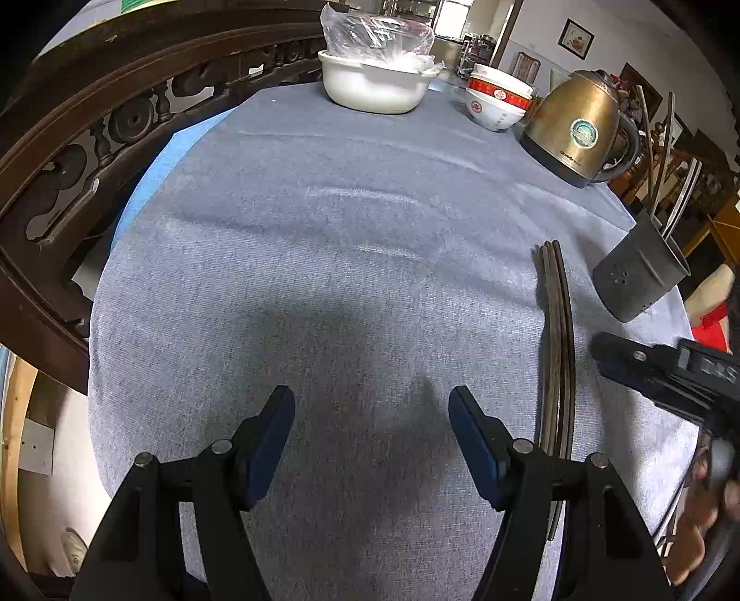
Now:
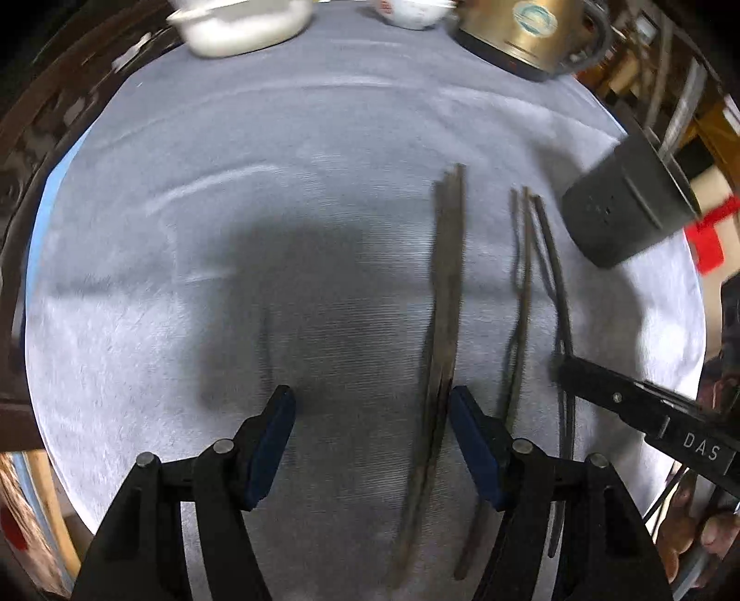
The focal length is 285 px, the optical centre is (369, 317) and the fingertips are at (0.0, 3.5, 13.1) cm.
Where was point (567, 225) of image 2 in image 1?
[596, 287]
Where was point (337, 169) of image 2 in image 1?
[459, 219]
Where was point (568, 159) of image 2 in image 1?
[597, 246]
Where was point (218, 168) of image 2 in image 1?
[371, 188]
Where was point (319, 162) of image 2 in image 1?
[447, 211]
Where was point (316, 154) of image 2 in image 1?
[444, 205]
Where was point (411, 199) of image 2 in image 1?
[507, 250]
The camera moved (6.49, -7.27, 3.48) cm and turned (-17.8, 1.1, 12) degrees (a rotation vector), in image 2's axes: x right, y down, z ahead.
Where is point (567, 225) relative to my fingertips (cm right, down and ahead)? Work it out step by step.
Same point in image 1: (596, 287)
Lens distortion: too large to triangulate
Depth by eye ~ 15.3 cm
Right of the camera ~ 13.7 cm
Down from the camera ~ -6.3 cm
From the fingertips = (right, down, depth) - fingertips = (13.7, -6.3, 15.3) - (0.0, 3.5, 13.1) = (13.7, -9.8, 2.2) cm
Between the fingers? no
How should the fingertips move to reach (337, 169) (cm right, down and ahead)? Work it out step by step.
Same point in image 1: (459, 219)
Lens distortion: too large to triangulate
Depth by eye ~ 14.8 cm
Right of the camera ~ -1.8 cm
Down from the camera ~ -8.5 cm
From the fingertips = (right, down, depth) - fingertips = (-1.8, -8.5, 14.8) - (0.0, 3.5, 13.1) = (-1.8, -12.0, 1.7) cm
Between the fingers? no
